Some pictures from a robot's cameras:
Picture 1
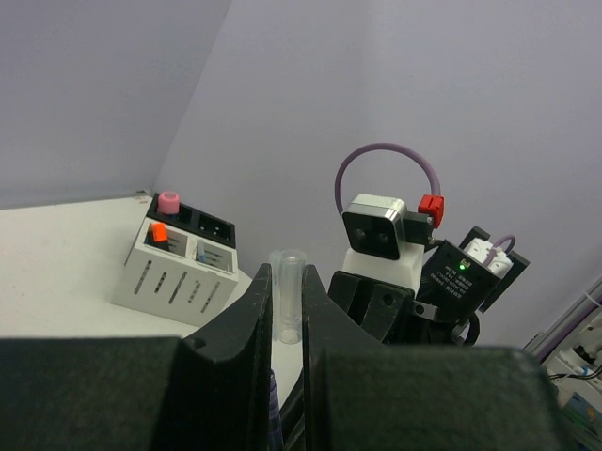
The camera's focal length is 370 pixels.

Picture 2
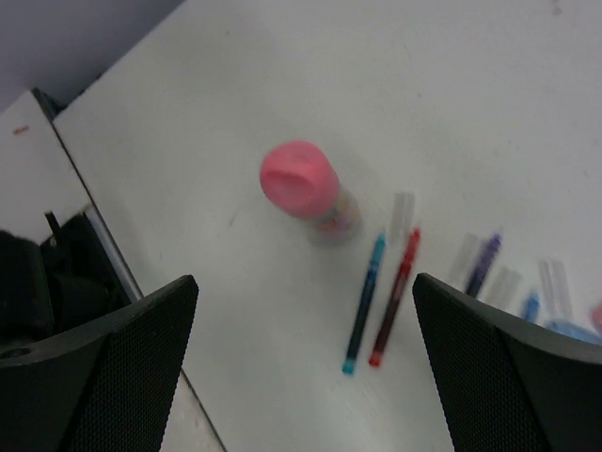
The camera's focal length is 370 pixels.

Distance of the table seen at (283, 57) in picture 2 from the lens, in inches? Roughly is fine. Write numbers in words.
fifteen inches
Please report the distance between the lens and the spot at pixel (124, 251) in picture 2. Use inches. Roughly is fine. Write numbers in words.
fifteen inches
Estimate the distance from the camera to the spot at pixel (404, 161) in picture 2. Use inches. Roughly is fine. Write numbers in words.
thirteen inches
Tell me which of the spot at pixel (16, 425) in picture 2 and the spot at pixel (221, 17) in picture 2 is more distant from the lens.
the spot at pixel (221, 17) in picture 2
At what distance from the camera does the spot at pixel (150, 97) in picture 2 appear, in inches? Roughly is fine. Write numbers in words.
sixteen inches
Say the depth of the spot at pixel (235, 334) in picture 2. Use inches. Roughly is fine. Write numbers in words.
thirteen inches
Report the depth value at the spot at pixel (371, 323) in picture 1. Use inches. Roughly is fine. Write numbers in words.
nine inches
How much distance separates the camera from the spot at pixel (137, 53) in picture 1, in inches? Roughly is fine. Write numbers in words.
thirty-one inches
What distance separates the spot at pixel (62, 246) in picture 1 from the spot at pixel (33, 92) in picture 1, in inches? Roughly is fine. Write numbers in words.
eleven inches
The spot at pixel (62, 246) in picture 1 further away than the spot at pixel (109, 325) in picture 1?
yes
